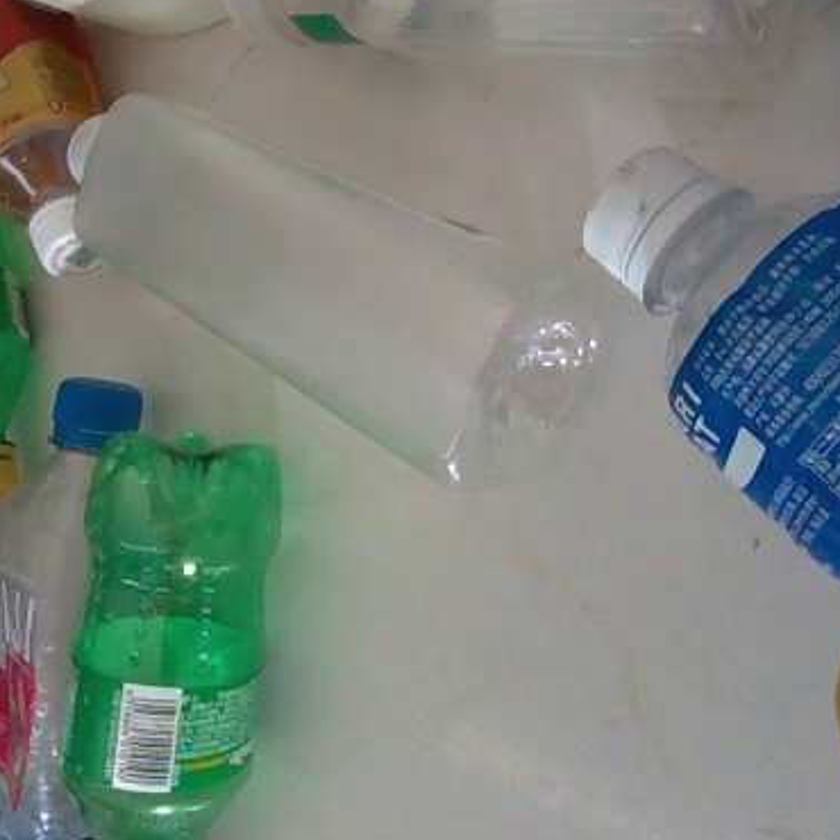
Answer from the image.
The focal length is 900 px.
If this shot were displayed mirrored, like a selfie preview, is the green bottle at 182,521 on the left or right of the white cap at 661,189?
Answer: Right
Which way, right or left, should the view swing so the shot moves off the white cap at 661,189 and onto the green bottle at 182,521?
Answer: Left
